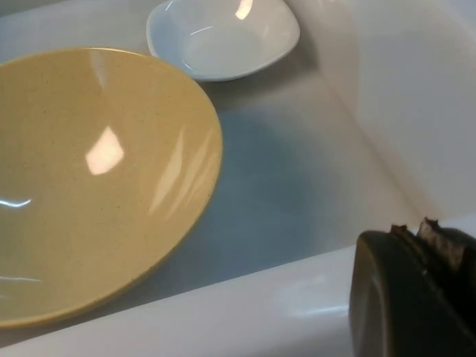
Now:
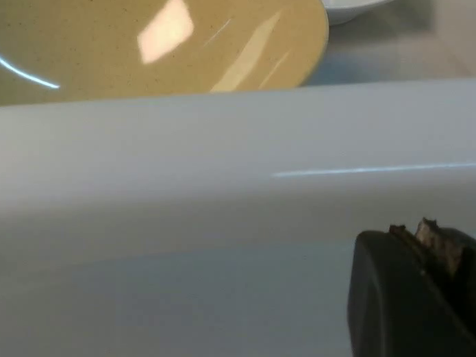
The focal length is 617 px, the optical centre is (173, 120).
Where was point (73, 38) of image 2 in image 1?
[34, 155]
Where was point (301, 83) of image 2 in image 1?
[207, 211]
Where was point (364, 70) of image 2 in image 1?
[270, 122]
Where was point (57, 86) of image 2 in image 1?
[31, 201]
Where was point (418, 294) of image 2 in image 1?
on the gripper
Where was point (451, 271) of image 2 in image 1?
on the gripper
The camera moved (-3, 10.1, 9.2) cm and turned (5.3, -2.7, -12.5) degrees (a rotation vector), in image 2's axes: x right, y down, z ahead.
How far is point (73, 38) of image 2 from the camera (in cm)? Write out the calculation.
Match in image 1: (34, 155)
Lens distortion: small
Corrected for the turn = (34, 155) rotated by (-5.3, 2.7, 12.5) degrees = (53, 184)
Disparity in y = 184 − 38 = 146 px
Pixels from centre = 184 − 120 = 64 px
Depth = (focal length × move down − pixels from centre × move ahead) ÷ disparity = (617 × 10.1 − 64 × 9.2) ÷ 146 = (6231.7 − 588.8) ÷ 146 = 5642.9 ÷ 146 = 38.6 cm
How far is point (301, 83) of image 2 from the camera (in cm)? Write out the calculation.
Match in image 1: (207, 211)
Lens distortion: small
Corrected for the turn = (207, 211) rotated by (-5.3, 2.7, 12.5) degrees = (210, 279)
Disparity in y = 279 − 83 = 196 px
Pixels from centre = 279 − 120 = 159 px
Depth = (focal length × move down − pixels from centre × move ahead) ÷ disparity = (617 × 10.1 − 159 × 9.2) ÷ 196 = (6231.7 − 1462.8) ÷ 196 = 4768.9 ÷ 196 = 24.3 cm
